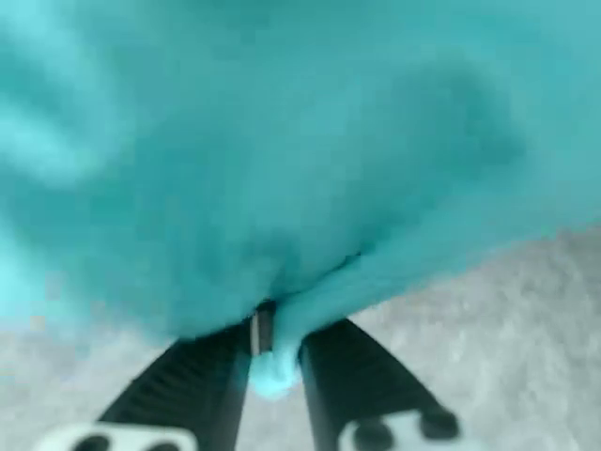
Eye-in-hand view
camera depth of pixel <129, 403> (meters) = 0.086
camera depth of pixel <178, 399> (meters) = 0.087
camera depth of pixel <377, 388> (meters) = 0.090
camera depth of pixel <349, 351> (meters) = 0.105
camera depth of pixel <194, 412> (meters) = 0.084
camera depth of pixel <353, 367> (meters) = 0.099
